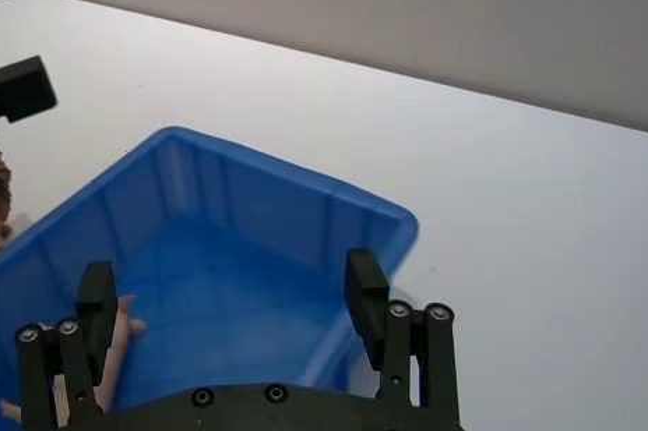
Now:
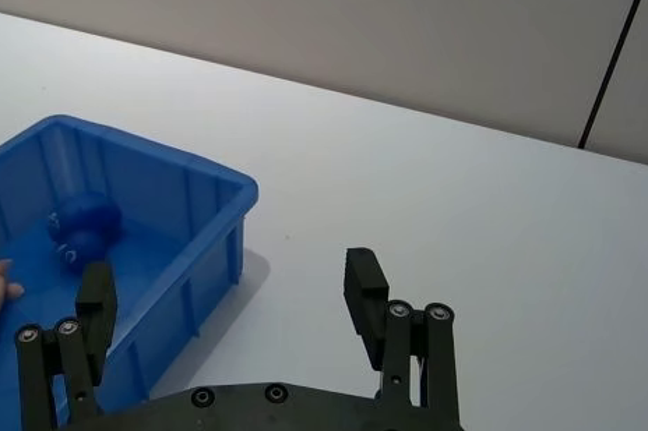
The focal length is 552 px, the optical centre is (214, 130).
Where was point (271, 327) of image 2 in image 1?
hidden
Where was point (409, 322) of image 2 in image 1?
on the gripper
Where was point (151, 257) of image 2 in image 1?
[282, 292]
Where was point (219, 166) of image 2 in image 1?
[370, 196]
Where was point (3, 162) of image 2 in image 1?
[119, 183]
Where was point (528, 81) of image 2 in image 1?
out of view
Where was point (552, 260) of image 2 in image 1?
out of view
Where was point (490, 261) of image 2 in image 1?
out of view
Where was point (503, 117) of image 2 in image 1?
out of view
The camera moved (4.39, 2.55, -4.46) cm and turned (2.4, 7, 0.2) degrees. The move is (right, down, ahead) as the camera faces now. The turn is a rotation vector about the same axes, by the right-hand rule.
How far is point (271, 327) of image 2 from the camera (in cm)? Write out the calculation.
In image 1: hidden, so can't triangulate
Depth ≈ 33.2 cm
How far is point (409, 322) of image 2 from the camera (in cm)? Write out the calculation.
In image 1: it moves with the camera, so can't triangulate
Depth ≈ 14.0 cm
